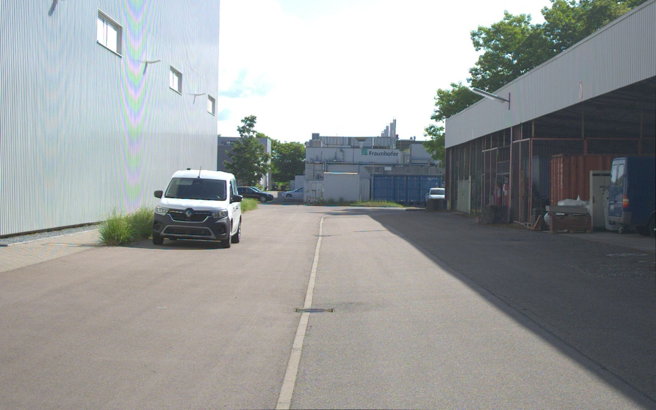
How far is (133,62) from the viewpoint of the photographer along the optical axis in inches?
1563

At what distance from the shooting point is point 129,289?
16532mm

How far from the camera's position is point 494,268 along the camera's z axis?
2124 centimetres

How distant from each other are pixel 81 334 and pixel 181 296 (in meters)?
4.42

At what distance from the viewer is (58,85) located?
2936 cm

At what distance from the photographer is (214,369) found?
32.1 feet

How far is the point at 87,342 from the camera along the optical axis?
36.4ft

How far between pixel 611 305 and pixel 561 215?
22173 mm

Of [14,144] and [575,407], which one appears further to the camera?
[14,144]

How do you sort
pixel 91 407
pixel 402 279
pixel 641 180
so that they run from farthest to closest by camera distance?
pixel 641 180
pixel 402 279
pixel 91 407

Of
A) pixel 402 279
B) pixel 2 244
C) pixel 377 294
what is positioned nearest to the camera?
pixel 377 294

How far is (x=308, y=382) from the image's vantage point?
9377 mm

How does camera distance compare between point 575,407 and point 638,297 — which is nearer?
point 575,407

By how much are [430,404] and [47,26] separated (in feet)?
71.9

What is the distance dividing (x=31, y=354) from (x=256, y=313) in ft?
14.9

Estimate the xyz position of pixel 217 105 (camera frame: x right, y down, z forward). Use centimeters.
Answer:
(-617, -543, 6677)

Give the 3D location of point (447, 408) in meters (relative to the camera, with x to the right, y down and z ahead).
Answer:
(0.84, 1.42, 8.08)

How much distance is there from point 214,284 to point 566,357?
8450 mm

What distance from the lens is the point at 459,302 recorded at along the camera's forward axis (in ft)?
51.0

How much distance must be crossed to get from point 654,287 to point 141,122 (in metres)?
27.2

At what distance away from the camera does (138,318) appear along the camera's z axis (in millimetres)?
13189

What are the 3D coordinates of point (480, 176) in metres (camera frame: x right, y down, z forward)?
(8.32, -1.30, 62.88)

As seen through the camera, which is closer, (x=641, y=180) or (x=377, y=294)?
(x=377, y=294)
